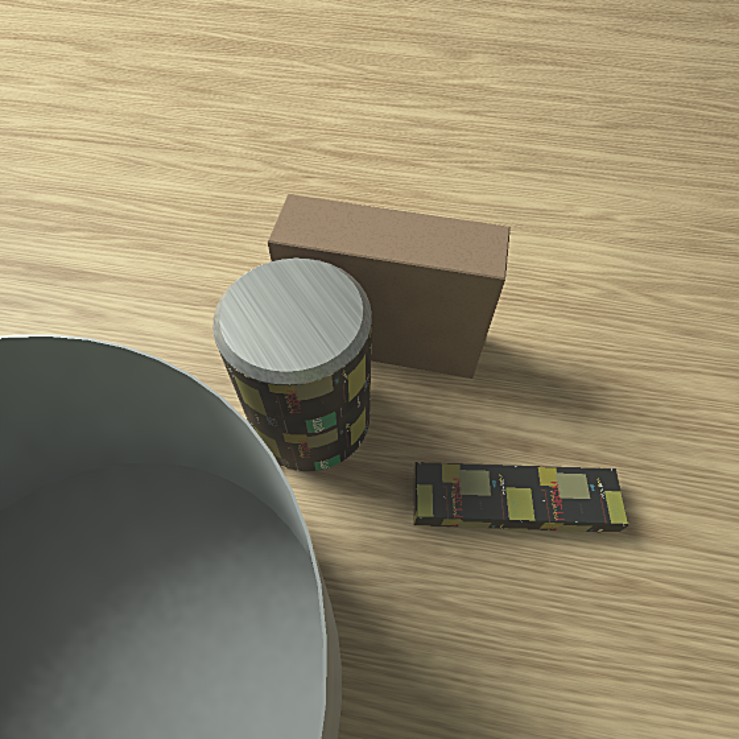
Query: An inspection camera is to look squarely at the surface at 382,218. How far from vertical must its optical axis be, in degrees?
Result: roughly 0 deg
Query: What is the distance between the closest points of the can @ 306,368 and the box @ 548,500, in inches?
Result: roughly 1.4 inches
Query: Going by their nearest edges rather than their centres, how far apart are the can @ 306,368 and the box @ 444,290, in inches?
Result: roughly 0.5 inches
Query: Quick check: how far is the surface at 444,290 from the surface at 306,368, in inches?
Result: roughly 3.9 inches
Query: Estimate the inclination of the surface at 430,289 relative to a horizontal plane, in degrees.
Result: roughly 90 deg
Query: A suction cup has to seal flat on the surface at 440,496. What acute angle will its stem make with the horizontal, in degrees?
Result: roughly 90 deg
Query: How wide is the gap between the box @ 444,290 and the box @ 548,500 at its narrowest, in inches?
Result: roughly 2.6 inches
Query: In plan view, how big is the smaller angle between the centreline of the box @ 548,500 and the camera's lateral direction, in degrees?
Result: roughly 2 deg
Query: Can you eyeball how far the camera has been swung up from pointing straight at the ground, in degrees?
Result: roughly 32 deg
